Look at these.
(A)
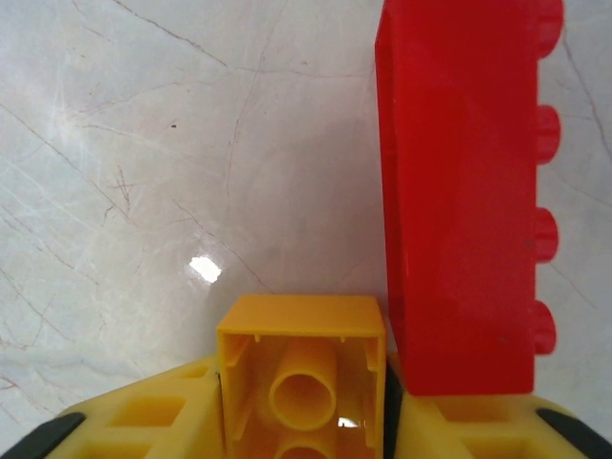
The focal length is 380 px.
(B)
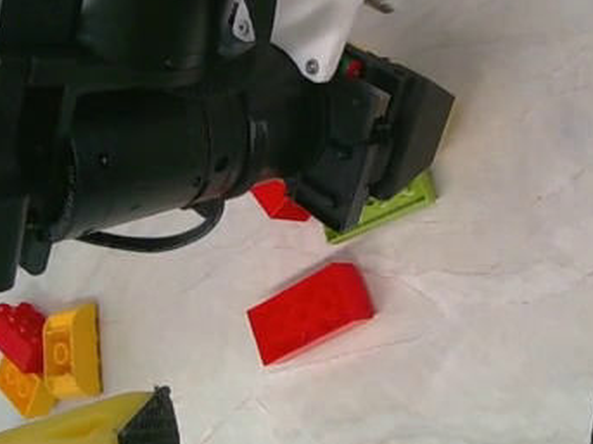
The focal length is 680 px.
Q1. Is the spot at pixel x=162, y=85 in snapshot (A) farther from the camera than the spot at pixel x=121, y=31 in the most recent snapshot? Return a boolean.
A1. False

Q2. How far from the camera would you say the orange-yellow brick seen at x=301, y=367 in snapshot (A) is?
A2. 7.4 centimetres

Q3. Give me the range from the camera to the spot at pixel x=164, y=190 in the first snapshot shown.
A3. 9.1 centimetres

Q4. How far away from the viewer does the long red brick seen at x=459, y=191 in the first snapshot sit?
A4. 5.4 centimetres

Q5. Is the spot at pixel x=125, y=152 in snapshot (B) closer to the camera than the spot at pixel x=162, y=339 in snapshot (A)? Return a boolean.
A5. False

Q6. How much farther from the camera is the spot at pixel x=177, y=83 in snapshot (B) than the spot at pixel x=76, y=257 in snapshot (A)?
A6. 9.4 centimetres

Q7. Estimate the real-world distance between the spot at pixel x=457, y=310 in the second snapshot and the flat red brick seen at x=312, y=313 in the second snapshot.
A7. 7.5 centimetres

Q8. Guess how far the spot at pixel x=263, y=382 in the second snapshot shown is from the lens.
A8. 40.0 centimetres

